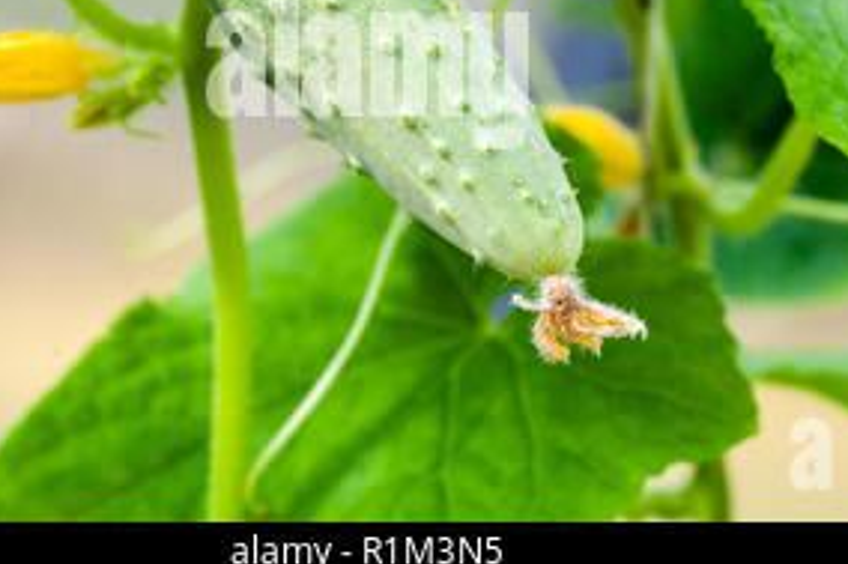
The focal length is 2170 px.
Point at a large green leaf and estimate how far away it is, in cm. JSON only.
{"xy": [392, 395], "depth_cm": 44.0}
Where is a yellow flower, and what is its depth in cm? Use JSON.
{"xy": [22, 67], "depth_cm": 38.5}
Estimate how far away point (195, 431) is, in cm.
44.5
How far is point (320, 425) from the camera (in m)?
0.437
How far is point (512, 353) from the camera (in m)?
0.440
